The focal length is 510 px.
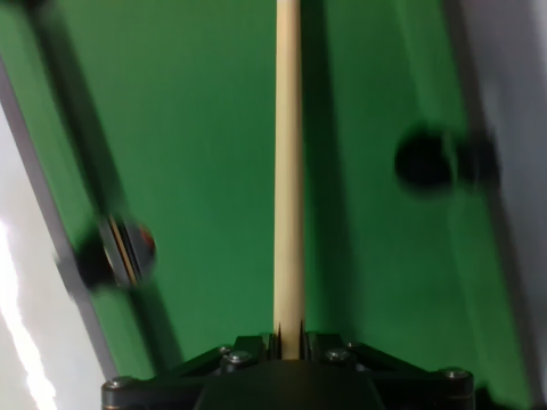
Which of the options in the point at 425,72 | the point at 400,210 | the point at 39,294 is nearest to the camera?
the point at 425,72

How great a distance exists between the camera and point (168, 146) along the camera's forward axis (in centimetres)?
27.8

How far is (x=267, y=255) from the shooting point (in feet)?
0.938

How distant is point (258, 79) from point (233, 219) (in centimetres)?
7.6

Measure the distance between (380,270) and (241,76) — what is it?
12.8 centimetres

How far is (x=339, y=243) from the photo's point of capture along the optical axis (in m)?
0.281

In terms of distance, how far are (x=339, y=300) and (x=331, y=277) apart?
14mm

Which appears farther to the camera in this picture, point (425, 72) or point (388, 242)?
point (388, 242)

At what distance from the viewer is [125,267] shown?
293mm

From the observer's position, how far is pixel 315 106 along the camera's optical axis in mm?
267

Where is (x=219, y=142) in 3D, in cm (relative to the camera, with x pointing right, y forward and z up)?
(-2.9, 27.6, 3.3)

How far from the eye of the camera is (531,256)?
0.330 meters

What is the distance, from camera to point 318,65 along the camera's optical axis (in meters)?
0.263

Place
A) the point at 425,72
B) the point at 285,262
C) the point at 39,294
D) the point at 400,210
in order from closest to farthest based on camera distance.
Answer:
the point at 285,262 → the point at 425,72 → the point at 400,210 → the point at 39,294

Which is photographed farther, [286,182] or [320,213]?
[320,213]

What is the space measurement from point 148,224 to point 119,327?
5.7cm

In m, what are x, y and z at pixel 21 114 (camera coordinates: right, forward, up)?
(-0.127, 0.266, 0.046)

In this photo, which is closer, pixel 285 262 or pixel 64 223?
pixel 285 262

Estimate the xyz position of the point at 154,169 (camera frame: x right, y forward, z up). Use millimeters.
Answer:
(-64, 281, 19)

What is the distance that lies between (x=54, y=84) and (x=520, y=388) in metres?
0.291

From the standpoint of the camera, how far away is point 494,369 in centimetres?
27.4

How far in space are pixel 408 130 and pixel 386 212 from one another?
0.147ft

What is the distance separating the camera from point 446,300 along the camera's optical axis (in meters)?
0.278
